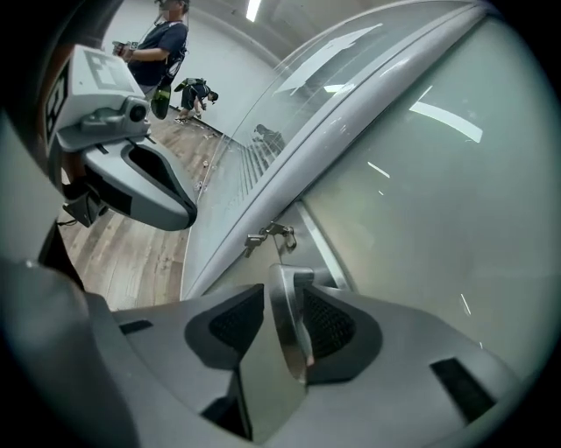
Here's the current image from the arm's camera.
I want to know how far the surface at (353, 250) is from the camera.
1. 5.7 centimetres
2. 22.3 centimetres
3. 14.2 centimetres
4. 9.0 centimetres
3. 14.2 centimetres
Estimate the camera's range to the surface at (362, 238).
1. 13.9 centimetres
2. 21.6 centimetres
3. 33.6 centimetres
1. 13.9 centimetres
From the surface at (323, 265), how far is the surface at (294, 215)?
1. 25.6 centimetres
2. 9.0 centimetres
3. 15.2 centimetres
2. 9.0 centimetres
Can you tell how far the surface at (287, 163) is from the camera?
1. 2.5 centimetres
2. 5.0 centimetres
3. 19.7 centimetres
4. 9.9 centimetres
3. 19.7 centimetres
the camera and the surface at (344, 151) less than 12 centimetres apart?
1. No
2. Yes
1. No
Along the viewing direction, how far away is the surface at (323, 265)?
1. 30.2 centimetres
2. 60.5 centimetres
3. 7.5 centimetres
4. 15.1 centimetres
4. 15.1 centimetres
